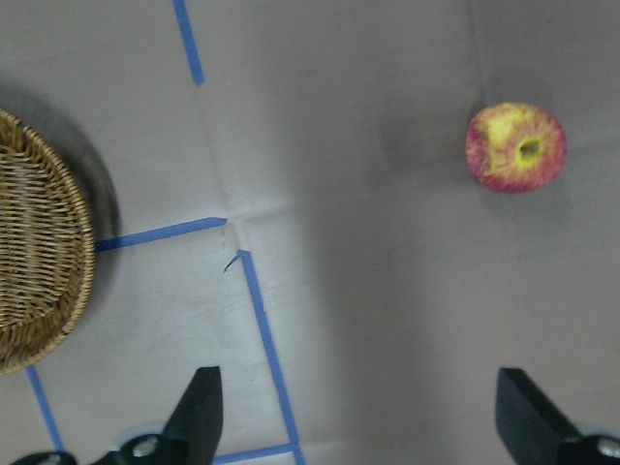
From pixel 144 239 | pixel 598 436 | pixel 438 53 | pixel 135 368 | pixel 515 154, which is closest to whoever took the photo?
pixel 598 436

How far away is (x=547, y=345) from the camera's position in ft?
1.402

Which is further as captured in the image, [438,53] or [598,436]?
[438,53]

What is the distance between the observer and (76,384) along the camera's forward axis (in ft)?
1.463

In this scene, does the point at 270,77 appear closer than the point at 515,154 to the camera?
No

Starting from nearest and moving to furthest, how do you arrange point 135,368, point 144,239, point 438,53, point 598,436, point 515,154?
point 598,436
point 515,154
point 438,53
point 144,239
point 135,368

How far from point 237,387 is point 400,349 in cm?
16.2

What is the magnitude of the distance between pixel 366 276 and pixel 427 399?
0.456 feet

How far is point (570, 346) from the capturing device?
42.7 cm

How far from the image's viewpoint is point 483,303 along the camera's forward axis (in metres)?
0.420

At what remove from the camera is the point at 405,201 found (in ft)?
1.320

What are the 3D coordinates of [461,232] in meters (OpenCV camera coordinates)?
(0.129, 0.001, 0.407)

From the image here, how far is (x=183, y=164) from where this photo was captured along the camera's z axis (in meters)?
0.400

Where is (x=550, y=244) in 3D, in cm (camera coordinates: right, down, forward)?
(20.9, 1.1, 40.7)

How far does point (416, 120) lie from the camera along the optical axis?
38.7 cm

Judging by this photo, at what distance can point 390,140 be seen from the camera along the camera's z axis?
392 millimetres

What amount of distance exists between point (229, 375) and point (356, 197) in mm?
212

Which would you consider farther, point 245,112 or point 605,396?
point 605,396

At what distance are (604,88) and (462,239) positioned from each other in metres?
0.172

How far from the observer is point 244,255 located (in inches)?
16.38

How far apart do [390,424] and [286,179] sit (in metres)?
0.261

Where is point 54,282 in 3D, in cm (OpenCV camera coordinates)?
(-24.4, 4.6, 41.7)

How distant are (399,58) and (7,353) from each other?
43.8cm
